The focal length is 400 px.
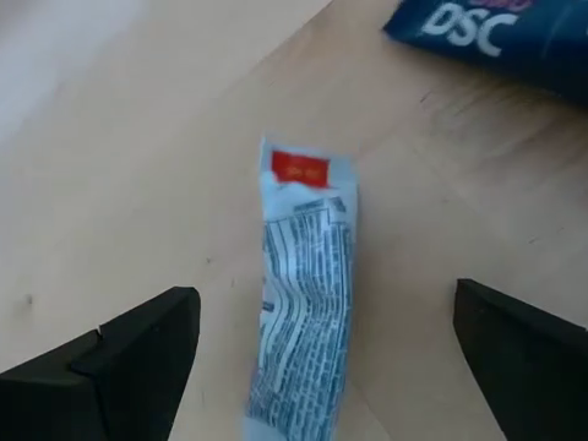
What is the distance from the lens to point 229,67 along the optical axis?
123 millimetres

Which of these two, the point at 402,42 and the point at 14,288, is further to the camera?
the point at 14,288

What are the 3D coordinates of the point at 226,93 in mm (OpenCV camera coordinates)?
(-21, -39, 123)

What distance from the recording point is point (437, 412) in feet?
0.333

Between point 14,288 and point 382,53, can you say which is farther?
point 14,288

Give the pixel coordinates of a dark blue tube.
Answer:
(543, 49)

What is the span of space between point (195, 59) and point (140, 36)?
0.91 inches

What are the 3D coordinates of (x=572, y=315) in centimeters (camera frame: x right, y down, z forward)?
(6.8, 2.3, 9.6)

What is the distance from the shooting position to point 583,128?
0.099m

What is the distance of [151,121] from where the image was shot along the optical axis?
0.128 meters

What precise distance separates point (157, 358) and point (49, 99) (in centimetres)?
11.0

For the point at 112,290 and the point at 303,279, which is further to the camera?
the point at 112,290

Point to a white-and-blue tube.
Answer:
(305, 245)

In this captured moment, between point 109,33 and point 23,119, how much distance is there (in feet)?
0.145

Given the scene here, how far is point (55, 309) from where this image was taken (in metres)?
0.131

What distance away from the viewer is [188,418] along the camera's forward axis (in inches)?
4.60

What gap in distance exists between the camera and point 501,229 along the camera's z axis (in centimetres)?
10.2

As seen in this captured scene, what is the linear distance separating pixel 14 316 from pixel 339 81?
0.438ft

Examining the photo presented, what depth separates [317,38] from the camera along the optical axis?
0.117 metres
